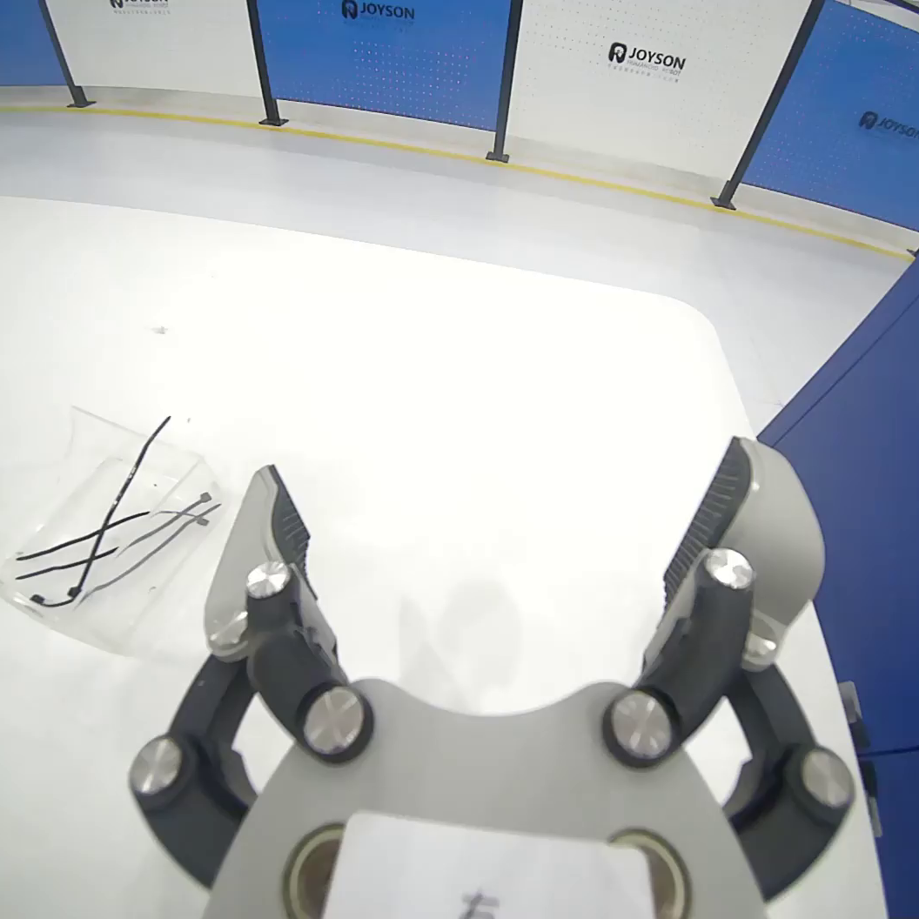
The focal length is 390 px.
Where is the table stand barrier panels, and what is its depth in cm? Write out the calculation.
Pixel: (385, 60)
Edges: (267, 65), (502, 65)
Span in the image = 502 - 267 = 235 px
Actual span ≈ 126.3 cm
Depth = focal length * actual span / span in the image = 390 * 126.3 / 235 = 209.6 cm
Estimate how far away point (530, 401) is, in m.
0.331
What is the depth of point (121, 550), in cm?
22.1
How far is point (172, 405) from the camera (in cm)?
29.1
